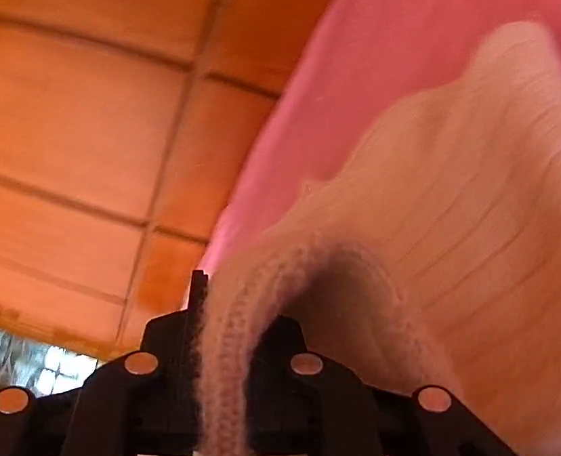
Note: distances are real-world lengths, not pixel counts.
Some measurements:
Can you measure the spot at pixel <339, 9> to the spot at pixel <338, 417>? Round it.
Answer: I'd say 0.42 metres.
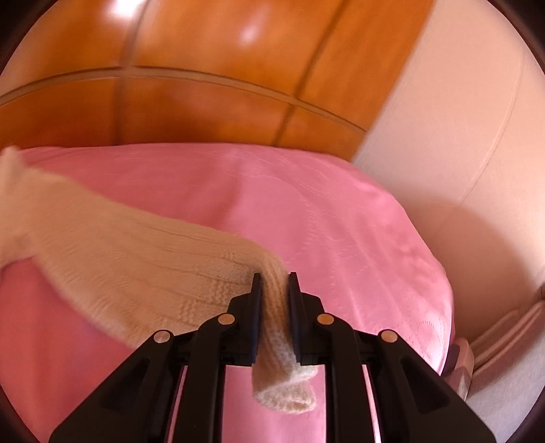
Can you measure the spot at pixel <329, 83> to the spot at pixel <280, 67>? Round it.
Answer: I'd say 0.16 metres.
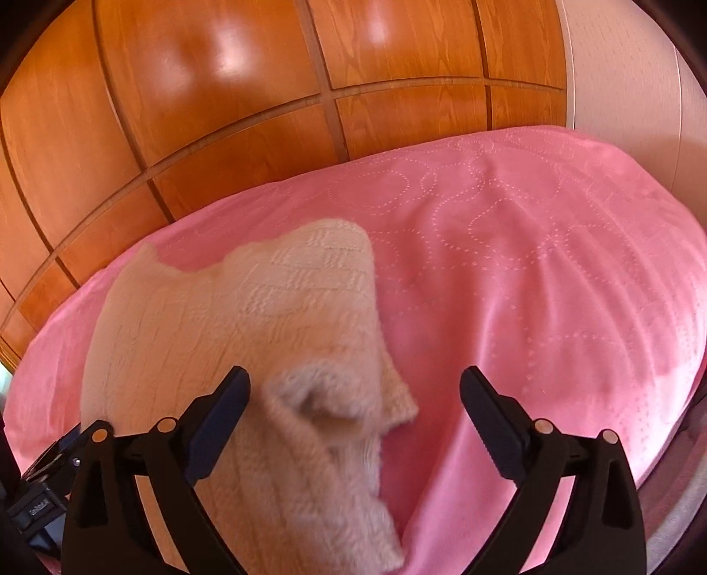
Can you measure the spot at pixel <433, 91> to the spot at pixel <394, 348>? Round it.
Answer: I'd say 0.58 metres.
